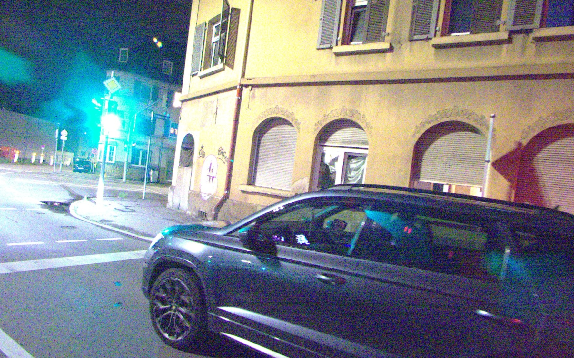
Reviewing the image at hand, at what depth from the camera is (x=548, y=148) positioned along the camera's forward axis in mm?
5852

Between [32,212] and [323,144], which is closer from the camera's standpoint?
[323,144]

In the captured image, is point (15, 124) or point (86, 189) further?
point (15, 124)

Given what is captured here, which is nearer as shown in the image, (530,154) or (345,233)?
(345,233)

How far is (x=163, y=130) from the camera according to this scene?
32.0 m

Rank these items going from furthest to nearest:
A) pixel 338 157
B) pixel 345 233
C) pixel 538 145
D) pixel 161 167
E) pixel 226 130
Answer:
pixel 161 167 > pixel 226 130 > pixel 338 157 > pixel 538 145 > pixel 345 233

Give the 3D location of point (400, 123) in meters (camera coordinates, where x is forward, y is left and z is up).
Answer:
(6.79, -2.40, 1.13)

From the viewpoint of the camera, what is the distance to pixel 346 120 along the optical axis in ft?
24.5

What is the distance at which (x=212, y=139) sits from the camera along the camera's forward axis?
32.2ft

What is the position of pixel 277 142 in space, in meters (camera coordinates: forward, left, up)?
(8.43, 0.25, 0.94)

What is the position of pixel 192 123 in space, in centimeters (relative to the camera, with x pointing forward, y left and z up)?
(1104, 327, 186)

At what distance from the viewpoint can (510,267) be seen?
2.71 meters

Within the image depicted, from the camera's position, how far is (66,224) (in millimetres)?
7510

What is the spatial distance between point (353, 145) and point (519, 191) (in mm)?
3306

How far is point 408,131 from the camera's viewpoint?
264 inches

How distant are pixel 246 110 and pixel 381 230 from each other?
23.0 ft

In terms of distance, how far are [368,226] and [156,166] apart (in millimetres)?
32599

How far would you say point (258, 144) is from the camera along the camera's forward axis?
8.67 meters

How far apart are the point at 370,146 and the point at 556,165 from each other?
3291 millimetres

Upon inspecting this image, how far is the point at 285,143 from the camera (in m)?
8.28

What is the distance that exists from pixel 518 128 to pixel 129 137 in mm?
27785

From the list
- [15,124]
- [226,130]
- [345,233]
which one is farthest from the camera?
[15,124]

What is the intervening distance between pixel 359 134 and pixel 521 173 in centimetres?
319
